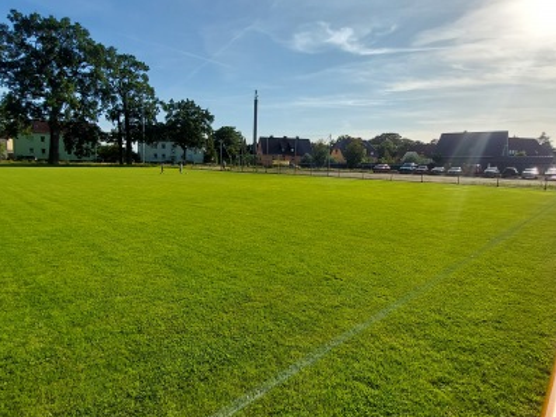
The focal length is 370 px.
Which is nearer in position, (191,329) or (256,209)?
(191,329)

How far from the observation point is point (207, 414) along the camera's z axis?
2.71 metres

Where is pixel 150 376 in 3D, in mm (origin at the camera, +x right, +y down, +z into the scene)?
(-1088, 1431, 3111)

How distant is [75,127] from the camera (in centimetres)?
5843

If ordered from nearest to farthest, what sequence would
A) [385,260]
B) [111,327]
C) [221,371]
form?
[221,371], [111,327], [385,260]

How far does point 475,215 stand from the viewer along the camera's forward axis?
1295 cm

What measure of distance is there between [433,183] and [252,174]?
64.1 ft

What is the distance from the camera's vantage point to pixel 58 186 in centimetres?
2011

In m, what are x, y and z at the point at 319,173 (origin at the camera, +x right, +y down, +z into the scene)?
(5.28, -4.62, 48.54)

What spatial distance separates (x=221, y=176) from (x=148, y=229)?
95.6 ft

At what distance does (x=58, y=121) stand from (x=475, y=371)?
62276mm

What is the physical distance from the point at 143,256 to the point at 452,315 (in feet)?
16.6

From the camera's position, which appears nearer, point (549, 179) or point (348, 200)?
point (348, 200)

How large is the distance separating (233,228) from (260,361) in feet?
20.5

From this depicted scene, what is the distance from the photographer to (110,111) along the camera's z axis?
6283 centimetres

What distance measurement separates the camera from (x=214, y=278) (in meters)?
5.62

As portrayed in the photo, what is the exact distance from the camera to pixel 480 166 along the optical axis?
66886mm

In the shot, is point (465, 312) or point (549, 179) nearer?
point (465, 312)

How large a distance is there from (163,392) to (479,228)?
9.97m

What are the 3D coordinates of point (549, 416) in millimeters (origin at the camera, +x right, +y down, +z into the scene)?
(1011, 777, 1470)

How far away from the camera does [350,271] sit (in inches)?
244

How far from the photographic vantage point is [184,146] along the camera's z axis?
257 feet

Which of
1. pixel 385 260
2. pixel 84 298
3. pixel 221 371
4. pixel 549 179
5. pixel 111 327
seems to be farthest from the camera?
pixel 549 179
